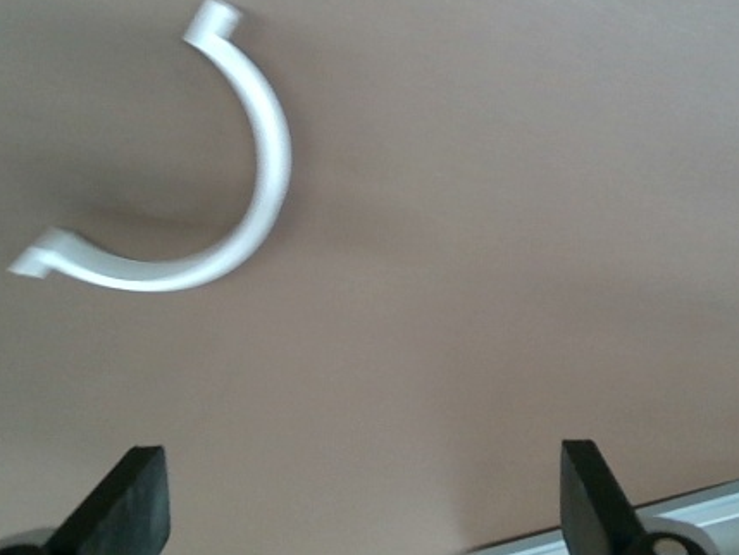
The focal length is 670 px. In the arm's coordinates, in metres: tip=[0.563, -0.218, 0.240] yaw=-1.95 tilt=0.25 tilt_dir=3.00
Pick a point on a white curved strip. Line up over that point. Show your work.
White curved strip: at (57, 250)
Where the gripper would land: (365, 174)
Error right in the image ≈ -0.180 m
Error up in the image ≈ -0.032 m
Image right, in the arm's axes = (cos(yaw), sin(yaw)) = (cos(-1.95), sin(-1.95)) = (-0.370, -0.929)
Image up, in the arm's axes = (-sin(yaw), cos(yaw)) = (0.929, -0.370)
Move = error right × image right + error up × image up = -0.180 × (-0.370, -0.929) + (-0.032) × (0.929, -0.370) = (0.037, 0.179) m
New position = tip + move = (0.563, -0.218) + (0.037, 0.179) = (0.600, -0.039) m
Length of the move = √(0.037² + 0.179²) = 0.183 m
Already lined up (within 0.02 m)? 0.183 ≥ 0.02, so no
